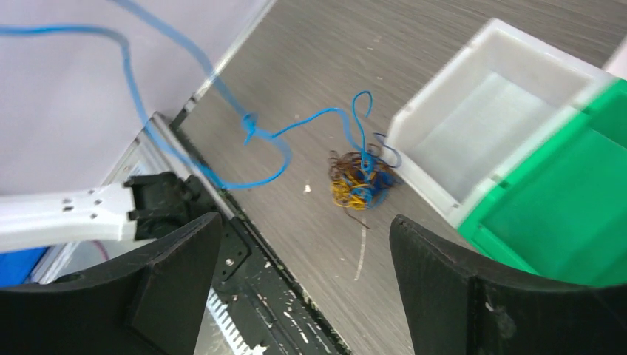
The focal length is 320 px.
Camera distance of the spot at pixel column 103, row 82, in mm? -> 590 millimetres
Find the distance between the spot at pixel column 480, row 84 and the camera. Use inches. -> 15.2 inches
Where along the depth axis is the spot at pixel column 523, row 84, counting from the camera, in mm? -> 355 millimetres
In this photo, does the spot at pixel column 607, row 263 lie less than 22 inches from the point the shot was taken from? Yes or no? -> yes
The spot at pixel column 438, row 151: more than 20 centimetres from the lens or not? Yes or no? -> yes
